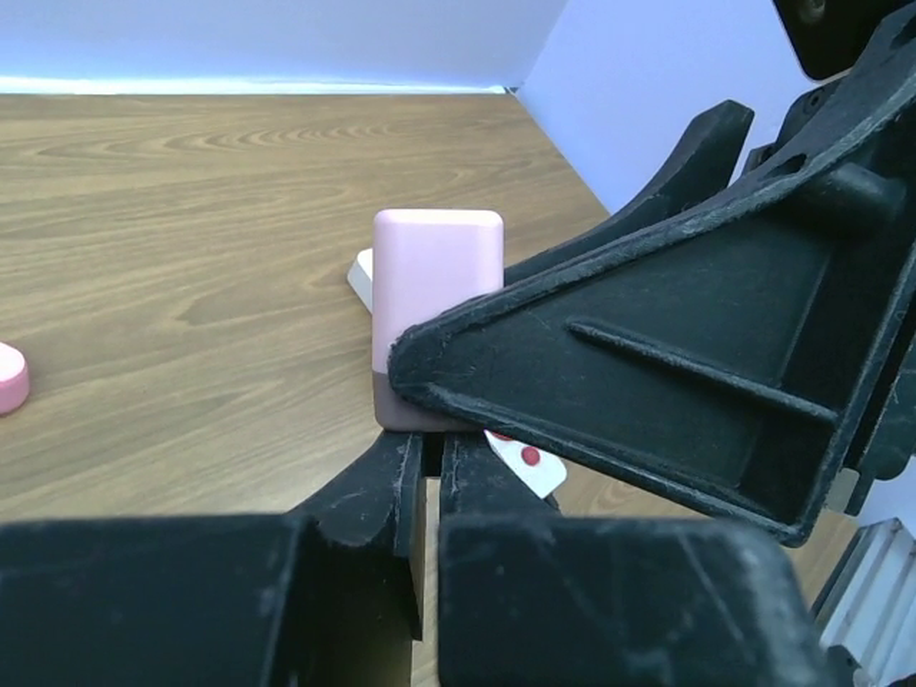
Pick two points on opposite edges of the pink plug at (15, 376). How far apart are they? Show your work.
True size ≈ 3.6 cm
Opposite edges: (15, 348), (15, 410)
Apparent size = 410 - 348 = 62 px
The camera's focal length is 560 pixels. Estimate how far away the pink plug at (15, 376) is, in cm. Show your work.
Depth = focal length * true size / apparent size = 560 * 3.6 / 62 = 32.5 cm
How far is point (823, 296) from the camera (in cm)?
10.6
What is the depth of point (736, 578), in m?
0.031
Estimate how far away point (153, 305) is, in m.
0.395
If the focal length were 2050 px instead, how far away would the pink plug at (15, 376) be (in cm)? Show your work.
Depth = focal length * true size / apparent size = 2050 * 3.6 / 62 = 119.0 cm
